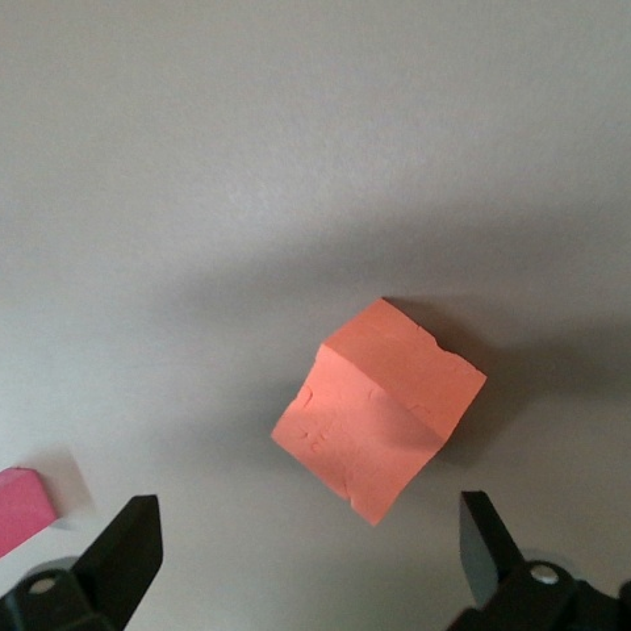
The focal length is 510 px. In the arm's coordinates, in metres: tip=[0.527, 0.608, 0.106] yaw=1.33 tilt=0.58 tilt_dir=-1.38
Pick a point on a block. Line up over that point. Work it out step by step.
Block: pixel (384, 397)
Spot straight below the gripper: (364, 446)
Offset right in the image ≈ 0.007 m
Offset up in the image ≈ 0.022 m
Image right, in the arm's axes = (cos(yaw), sin(yaw)) = (cos(1.33), sin(1.33)) = (0.238, 0.971)
Image up, in the arm's axes = (-sin(yaw), cos(yaw)) = (-0.971, 0.238)
Move = offset right × image right + offset up × image up = 0.007 × (0.238, 0.971) + 0.022 × (-0.971, 0.238) = (-0.020, 0.012) m
Goal = tip + move = (0.527, 0.608) + (-0.020, 0.012) = (0.507, 0.620) m
Length of the move = √((-0.020)² + 0.012²) = 0.023 m
Lined up before the move (within 0.02 m)? 0.023 ≥ 0.02, so no
